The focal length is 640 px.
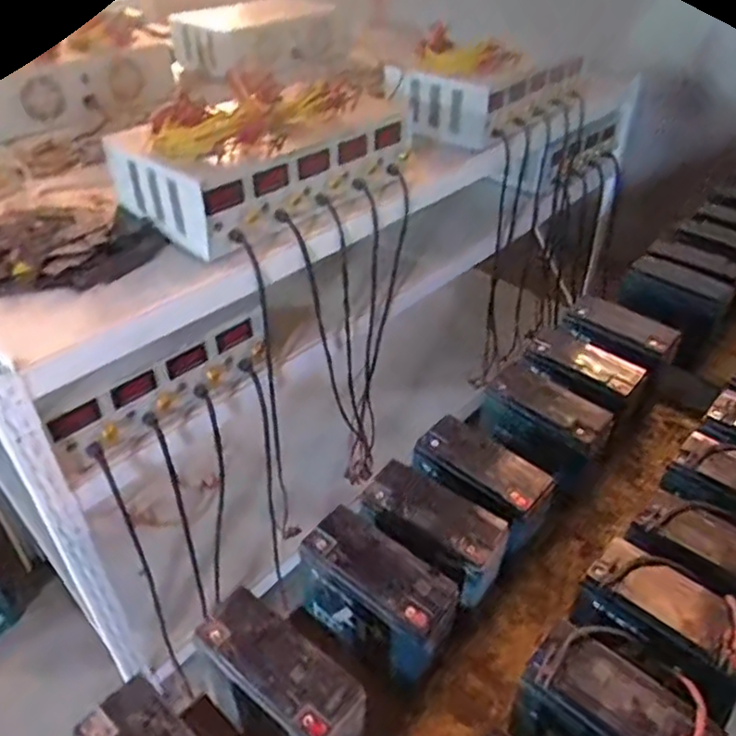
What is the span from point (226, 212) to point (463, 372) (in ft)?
3.319

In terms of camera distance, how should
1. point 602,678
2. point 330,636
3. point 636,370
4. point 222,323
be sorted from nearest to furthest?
point 602,678
point 330,636
point 636,370
point 222,323

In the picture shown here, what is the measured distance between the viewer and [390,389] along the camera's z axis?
182.2cm

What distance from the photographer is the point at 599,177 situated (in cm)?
181.6

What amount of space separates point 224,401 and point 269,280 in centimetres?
24.4

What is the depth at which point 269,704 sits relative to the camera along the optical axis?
2.007ft

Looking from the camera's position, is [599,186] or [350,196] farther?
[599,186]

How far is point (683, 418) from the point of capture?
3.783 feet

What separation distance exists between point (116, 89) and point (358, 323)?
95.9cm

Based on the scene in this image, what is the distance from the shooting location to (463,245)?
1703 millimetres

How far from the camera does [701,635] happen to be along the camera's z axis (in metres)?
0.649

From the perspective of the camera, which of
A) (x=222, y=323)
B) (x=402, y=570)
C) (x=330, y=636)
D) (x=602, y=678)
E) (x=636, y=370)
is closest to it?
(x=602, y=678)

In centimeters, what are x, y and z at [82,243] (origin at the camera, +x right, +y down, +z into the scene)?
(-46.2, -20.2, 103.0)

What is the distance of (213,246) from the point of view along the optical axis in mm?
1035

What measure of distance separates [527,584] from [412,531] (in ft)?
0.693

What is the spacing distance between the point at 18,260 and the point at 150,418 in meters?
0.323

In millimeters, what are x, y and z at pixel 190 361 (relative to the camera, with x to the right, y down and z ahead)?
(-302, -12, 1085)

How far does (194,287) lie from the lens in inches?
41.15

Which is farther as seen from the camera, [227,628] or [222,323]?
[222,323]

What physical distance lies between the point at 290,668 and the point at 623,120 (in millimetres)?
1590

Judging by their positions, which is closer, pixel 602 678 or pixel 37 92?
pixel 602 678

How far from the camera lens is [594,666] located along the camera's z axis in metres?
0.629

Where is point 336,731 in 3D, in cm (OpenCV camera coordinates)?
(-3.0, 35.2, 61.7)
